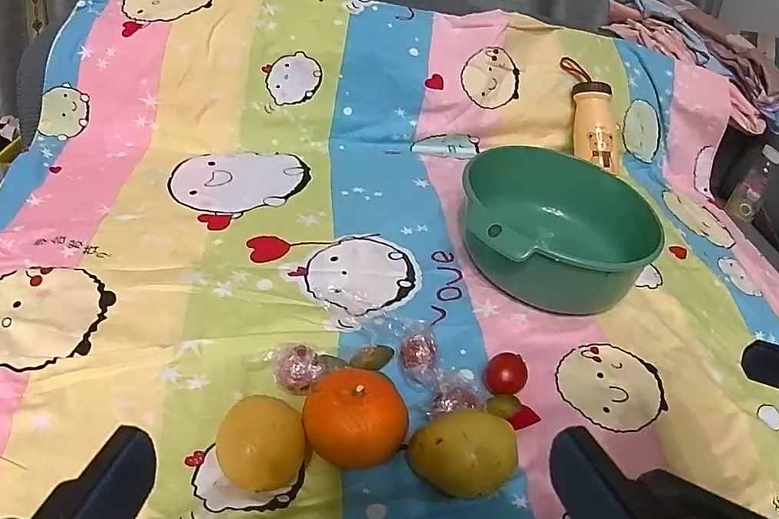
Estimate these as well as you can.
> If you stood in front of the camera looking at it, would the yellow bottle at (x=594, y=128) be on your right?
no
> If a push sent the yellow citrus sliding away from the yellow bottle at (x=594, y=128), which direction would it head from the camera's viewpoint, right or left?
left
> Which is nearer to bumping into the top border of the picture: the yellow bottle at (x=594, y=128) or the yellow citrus?
the yellow bottle
> Which half of the photo would a careless crop have to discard to lose the yellow citrus, left or right?
left
> Were both items moved onto the same ray from the camera without changing their distances, which would be the occluded one, the pear or the yellow bottle at (x=594, y=128)?
the yellow bottle
> Judging sizes from this photo as if everything were the same distance away, would you underestimate or overestimate the size of the yellow bottle at (x=594, y=128) relative to the pear?
underestimate
